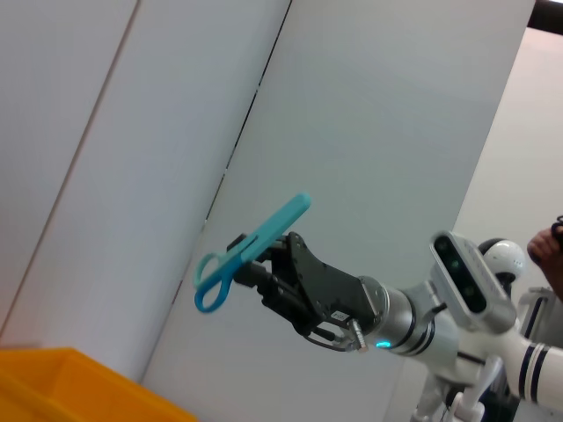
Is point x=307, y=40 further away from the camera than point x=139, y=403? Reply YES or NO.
YES.
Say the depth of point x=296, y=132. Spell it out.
Ninety-three centimetres.
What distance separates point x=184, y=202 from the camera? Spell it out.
Eighty-four centimetres.
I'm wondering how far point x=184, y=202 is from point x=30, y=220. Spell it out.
Thirty-two centimetres.
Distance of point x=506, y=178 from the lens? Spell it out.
Two hundred seventy-nine centimetres.
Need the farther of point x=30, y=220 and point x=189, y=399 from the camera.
Point x=189, y=399.
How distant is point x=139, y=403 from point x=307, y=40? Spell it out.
Sixty-six centimetres.
